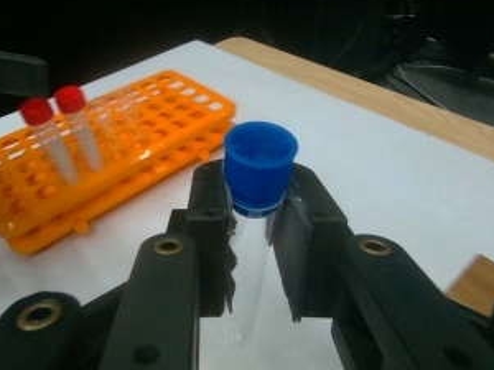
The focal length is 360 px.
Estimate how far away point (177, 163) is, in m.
0.35
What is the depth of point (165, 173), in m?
0.34
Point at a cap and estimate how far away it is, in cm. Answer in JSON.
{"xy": [260, 143], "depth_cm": 6.9}
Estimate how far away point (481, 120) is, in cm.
141.7
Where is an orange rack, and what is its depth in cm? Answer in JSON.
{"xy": [37, 209], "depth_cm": 27.0}
